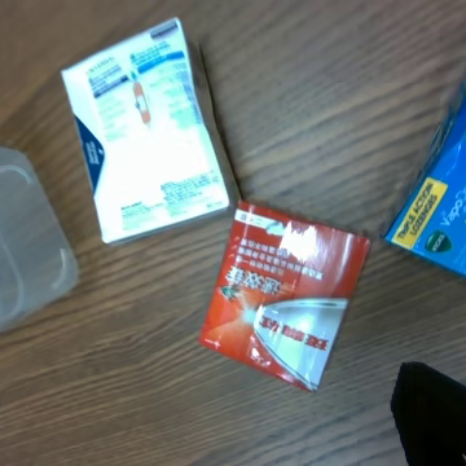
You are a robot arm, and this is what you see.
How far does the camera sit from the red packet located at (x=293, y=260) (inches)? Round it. 9 in
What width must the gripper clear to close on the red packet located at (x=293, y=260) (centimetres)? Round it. 7 cm
